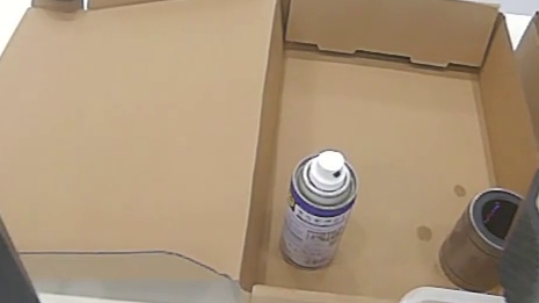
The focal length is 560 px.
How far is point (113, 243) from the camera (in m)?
0.38
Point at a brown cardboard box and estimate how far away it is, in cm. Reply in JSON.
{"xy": [139, 129], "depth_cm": 44.9}
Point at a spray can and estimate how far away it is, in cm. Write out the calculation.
Location: (325, 188)
Endpoints: (287, 203), (349, 214)
Size in the image = sqrt((349 - 287)^2 + (214 - 203)^2) = 63 px
True size ≈ 4.1 cm
Depth = focal length * true size / size in the image = 560 * 4.1 / 63 = 36.4 cm
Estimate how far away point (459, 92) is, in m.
0.55
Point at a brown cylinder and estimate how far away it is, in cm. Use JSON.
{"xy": [470, 257], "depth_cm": 39.6}
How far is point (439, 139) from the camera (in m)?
0.51
